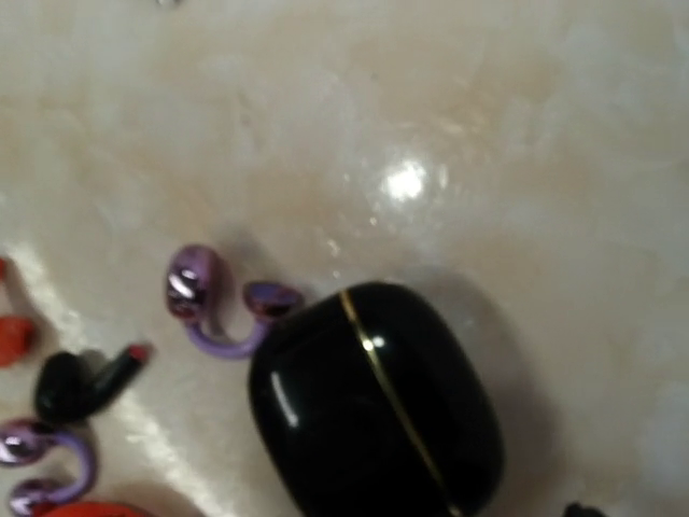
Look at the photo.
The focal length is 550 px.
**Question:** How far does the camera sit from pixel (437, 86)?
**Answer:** approx. 0.129 metres

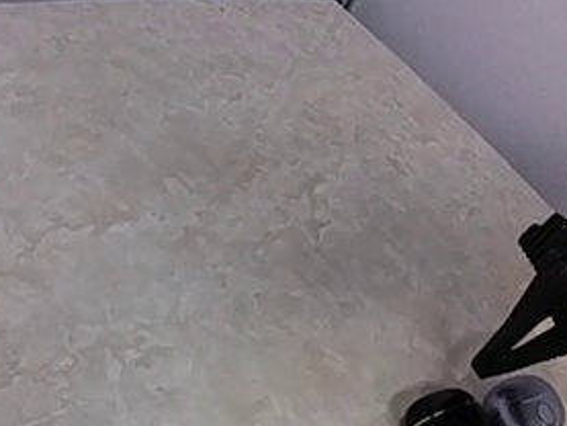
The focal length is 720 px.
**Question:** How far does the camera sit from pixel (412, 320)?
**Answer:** approx. 0.452 metres

